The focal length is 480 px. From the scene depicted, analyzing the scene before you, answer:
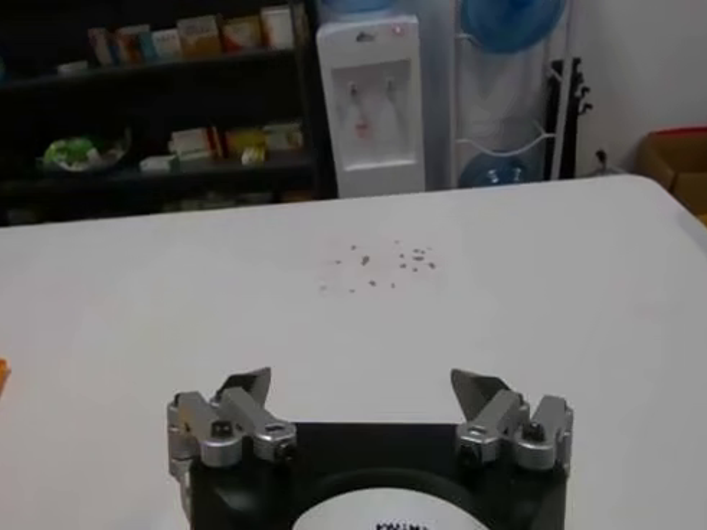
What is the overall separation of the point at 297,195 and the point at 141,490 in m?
1.73

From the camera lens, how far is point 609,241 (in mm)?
474

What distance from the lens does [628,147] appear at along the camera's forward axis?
6.112ft

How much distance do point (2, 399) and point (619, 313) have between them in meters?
0.52

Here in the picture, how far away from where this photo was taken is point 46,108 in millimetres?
1926

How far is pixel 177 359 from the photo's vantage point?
15.92 inches

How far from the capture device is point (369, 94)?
1.48 metres

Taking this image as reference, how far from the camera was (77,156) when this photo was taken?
175.8 cm

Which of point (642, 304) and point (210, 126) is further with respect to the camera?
point (210, 126)

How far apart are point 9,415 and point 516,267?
46.1cm

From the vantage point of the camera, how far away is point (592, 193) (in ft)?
1.82

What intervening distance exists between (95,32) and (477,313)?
1914 mm

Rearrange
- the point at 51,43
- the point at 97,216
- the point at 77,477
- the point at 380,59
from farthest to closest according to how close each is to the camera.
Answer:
the point at 97,216 → the point at 51,43 → the point at 380,59 → the point at 77,477

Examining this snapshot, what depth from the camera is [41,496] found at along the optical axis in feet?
1.01

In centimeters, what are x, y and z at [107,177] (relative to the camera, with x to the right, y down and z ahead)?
(-95.6, -33.7, 180.1)

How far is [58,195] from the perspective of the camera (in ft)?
6.81

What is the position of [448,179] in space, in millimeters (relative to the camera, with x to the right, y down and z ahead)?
(383, -346, 1938)

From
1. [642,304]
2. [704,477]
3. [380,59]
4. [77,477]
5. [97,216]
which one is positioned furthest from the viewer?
[97,216]

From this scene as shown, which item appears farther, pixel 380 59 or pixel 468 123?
pixel 468 123

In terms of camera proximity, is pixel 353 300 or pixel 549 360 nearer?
pixel 549 360

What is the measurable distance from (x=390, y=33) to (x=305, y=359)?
1234mm

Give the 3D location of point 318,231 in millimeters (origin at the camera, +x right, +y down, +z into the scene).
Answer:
(-41, -39, 557)

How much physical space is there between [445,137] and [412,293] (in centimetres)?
152.9
